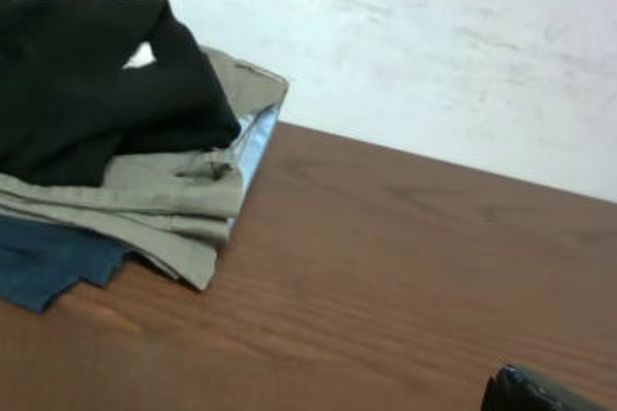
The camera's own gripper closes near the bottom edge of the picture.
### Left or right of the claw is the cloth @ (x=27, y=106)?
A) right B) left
B

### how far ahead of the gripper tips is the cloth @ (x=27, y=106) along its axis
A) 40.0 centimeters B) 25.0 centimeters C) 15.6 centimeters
B

